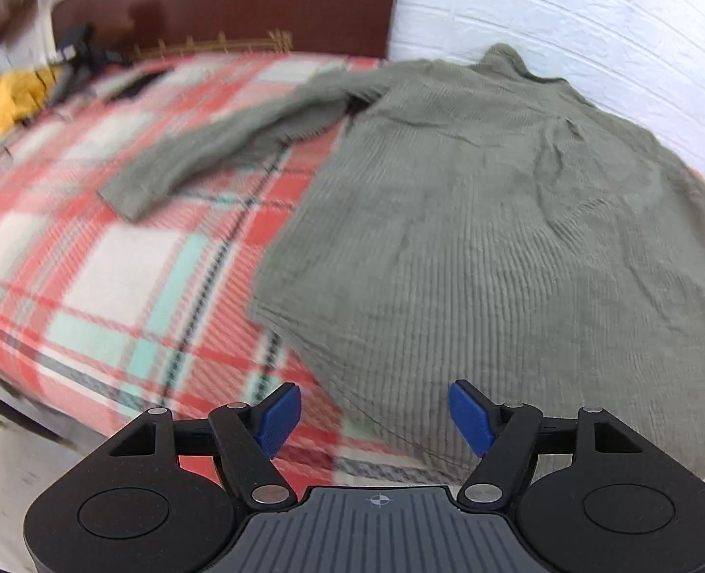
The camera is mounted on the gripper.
Is the grey-green ribbed long-sleeved shirt at (483,215) more distant from the camera than 60 centimetres?
Nope.
What's the z-distance of pixel (613,325) from the camera? Measure in centimeters. No need to be exact. Leave out the unit.
20
How long would a straight line from the grey-green ribbed long-sleeved shirt at (483,215) to pixel (613,325) be? Measure in centimeters. No need to be exact. Leave out the unit.
12
